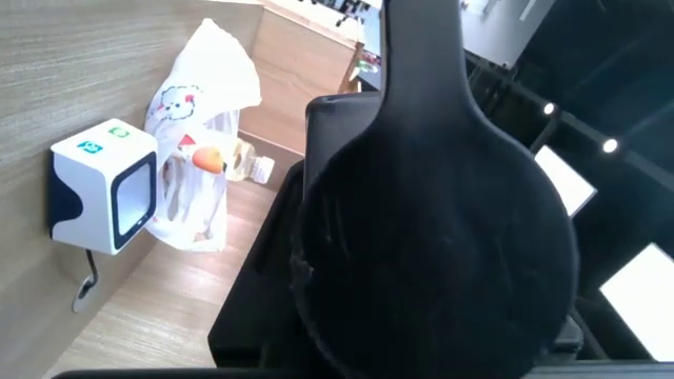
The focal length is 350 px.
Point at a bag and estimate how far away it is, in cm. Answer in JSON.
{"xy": [209, 88], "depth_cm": 46.3}
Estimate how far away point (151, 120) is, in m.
0.453
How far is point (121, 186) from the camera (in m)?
0.335
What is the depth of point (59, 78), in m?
0.277
